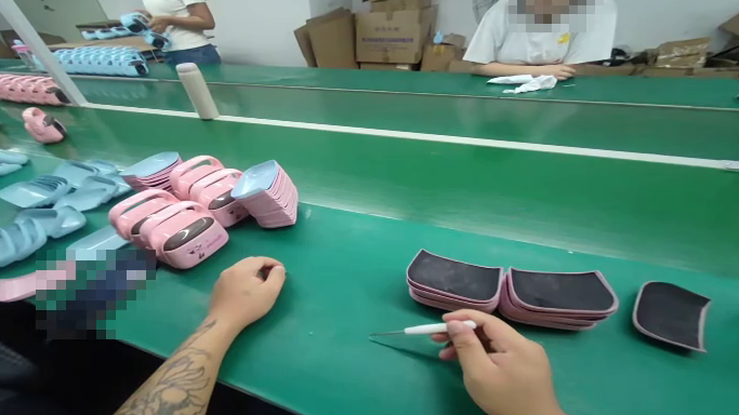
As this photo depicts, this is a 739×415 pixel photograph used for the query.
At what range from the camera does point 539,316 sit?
16.08 inches

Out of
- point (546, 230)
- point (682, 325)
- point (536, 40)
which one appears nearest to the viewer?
point (682, 325)

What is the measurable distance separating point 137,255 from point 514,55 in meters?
1.39

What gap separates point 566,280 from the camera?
1.411ft

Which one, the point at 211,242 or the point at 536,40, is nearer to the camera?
the point at 211,242

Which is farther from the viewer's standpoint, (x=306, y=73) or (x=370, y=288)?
(x=306, y=73)

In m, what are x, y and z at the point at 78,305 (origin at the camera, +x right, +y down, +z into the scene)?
(-0.420, 0.188, 0.444)

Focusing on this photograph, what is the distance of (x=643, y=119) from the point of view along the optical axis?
123.8 cm

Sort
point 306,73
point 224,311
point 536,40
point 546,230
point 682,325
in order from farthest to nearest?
1. point 306,73
2. point 536,40
3. point 546,230
4. point 682,325
5. point 224,311

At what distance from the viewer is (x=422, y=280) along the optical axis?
1.447 feet

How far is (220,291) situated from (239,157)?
748 millimetres

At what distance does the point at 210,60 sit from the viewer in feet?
6.10

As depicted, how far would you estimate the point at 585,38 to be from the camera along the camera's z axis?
1206mm

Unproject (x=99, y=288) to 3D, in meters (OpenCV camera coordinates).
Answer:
(-0.395, 0.157, 0.453)

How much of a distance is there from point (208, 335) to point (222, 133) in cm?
89.5

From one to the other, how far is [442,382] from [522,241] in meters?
0.32

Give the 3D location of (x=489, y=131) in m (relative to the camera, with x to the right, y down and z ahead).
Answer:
(0.490, -0.421, 1.495)

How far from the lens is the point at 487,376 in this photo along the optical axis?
0.30 m

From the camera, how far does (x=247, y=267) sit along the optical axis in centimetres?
43.4

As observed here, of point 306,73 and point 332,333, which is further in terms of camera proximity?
point 306,73

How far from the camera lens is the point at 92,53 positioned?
1542 mm

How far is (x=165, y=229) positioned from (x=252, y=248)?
0.14 meters

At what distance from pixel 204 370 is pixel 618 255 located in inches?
23.55
